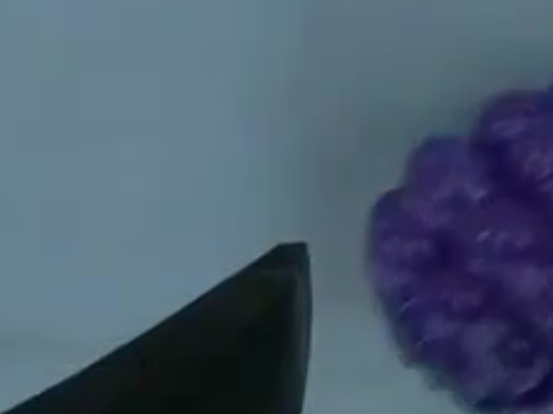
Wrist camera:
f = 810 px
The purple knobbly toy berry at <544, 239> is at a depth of 13.1 centimetres.
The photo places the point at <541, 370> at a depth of 13.4 centimetres.
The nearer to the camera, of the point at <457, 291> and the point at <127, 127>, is the point at <457, 291>.
